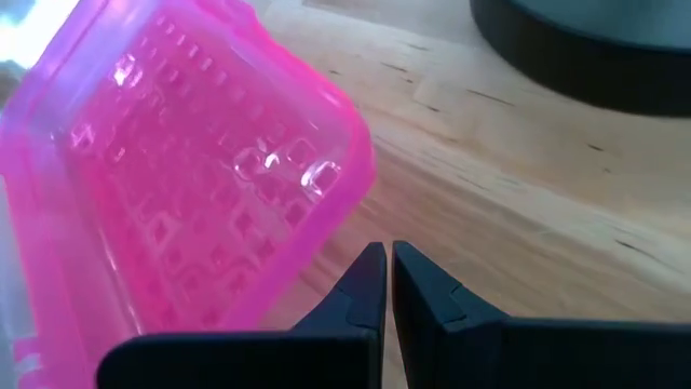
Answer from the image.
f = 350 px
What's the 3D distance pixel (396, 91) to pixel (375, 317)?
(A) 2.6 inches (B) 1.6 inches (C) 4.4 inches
(C) 4.4 inches
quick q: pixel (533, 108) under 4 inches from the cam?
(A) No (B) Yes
(A) No
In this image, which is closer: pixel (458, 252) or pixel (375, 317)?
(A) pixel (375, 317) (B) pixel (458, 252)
(A) pixel (375, 317)
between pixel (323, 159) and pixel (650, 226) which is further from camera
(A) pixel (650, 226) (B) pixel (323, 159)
(B) pixel (323, 159)
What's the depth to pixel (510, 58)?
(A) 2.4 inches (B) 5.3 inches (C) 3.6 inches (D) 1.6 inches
(B) 5.3 inches
